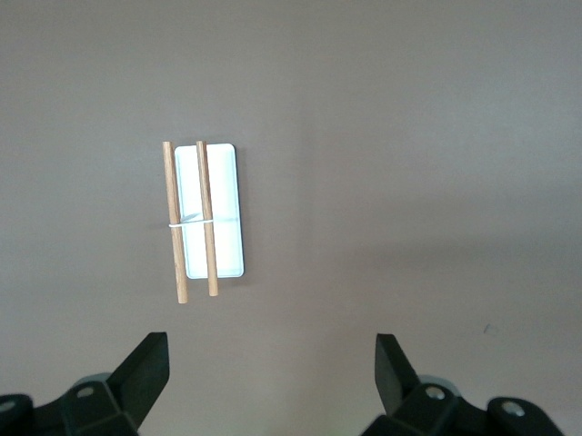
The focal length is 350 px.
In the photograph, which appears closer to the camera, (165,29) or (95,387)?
(95,387)

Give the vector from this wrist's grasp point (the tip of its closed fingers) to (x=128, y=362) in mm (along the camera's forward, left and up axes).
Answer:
(-41, 48, 12)

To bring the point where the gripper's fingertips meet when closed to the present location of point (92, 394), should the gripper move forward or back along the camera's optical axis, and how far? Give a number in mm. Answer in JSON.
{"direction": "back", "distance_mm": 61}

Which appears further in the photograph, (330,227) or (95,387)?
(330,227)

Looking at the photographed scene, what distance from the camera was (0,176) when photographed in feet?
2.112

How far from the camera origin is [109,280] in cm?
66.4

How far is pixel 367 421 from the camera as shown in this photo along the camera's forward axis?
68.5 cm

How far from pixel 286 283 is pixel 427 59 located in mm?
462

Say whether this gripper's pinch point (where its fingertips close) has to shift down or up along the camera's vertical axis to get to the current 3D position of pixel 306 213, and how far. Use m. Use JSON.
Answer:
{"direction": "up", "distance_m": 0.078}

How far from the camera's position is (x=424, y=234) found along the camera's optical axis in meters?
0.633

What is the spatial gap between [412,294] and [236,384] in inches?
14.91

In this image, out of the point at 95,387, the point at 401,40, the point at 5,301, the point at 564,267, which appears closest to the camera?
the point at 95,387

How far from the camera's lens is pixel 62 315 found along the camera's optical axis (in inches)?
26.64

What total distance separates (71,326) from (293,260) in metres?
0.453

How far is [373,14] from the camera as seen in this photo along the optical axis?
23.09 inches

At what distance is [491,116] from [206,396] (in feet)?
2.422

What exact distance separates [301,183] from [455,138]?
278 mm

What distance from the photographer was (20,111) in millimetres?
627

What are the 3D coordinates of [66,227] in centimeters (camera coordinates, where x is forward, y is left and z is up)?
(65.3, 42.4, -1.0)

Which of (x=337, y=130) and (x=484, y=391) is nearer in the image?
(x=337, y=130)

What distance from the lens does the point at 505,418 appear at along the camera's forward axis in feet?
0.303

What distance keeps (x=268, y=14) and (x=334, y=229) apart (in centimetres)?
38.6

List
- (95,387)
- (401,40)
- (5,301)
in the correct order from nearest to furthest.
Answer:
(95,387) → (401,40) → (5,301)

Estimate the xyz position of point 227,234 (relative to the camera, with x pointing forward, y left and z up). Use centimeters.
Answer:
(64.0, 12.0, -2.3)

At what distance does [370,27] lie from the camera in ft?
1.933

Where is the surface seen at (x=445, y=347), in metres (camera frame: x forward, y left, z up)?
(0.660, -0.285, -0.237)

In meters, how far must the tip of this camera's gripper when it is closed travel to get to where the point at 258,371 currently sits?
0.566
